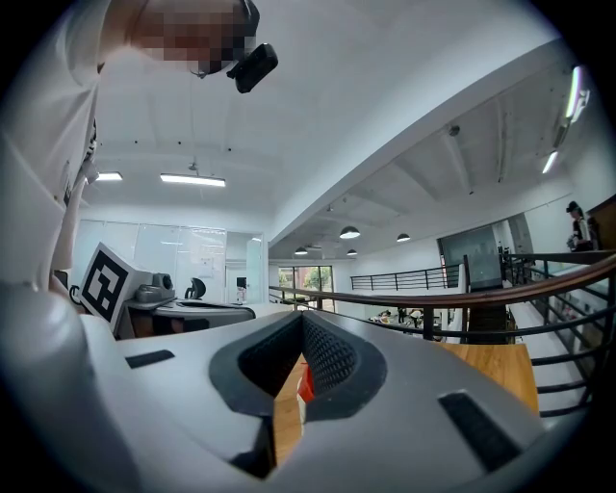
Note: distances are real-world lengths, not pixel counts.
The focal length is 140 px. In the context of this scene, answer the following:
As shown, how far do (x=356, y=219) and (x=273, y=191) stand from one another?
145.73 inches

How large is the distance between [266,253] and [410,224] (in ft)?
19.96

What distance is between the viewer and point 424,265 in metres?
5.20

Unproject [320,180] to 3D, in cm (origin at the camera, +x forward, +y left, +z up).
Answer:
(184.0, -21.7, 82.4)

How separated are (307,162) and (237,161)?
5.651 feet

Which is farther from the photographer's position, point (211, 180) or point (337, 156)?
point (211, 180)

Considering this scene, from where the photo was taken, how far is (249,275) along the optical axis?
4153 mm

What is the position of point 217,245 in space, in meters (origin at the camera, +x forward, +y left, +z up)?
(3.261, 2.112, -0.058)

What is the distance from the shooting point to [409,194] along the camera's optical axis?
4.34 meters

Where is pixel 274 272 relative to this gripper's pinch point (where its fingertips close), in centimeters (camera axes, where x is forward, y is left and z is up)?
(676.9, 138.5, -140.9)

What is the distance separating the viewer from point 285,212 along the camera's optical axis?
294.9 centimetres

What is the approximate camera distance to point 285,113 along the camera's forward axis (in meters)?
1.99

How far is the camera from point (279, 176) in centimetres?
339.0

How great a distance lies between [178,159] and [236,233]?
2.32 meters

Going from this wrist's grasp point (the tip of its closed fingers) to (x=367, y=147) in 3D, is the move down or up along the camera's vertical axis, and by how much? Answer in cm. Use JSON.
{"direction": "up", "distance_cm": 92.1}

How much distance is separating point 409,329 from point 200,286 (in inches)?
65.61

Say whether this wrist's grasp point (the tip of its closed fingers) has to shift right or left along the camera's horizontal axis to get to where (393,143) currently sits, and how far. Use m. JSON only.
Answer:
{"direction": "right", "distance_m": 0.734}

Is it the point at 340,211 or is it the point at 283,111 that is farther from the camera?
the point at 340,211

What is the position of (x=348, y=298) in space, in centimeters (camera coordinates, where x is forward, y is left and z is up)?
(135.3, -44.7, -55.6)

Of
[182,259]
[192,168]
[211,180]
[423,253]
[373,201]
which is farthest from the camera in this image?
[423,253]

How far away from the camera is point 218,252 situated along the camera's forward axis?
3.23 metres

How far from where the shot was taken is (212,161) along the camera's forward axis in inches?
107.34

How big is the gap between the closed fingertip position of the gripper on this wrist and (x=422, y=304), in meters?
1.07

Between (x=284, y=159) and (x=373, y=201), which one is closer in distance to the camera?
(x=284, y=159)

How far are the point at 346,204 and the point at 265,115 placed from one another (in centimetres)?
377.1

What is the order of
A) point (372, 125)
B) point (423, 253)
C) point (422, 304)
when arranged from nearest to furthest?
point (422, 304), point (372, 125), point (423, 253)

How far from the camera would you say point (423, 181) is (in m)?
3.61
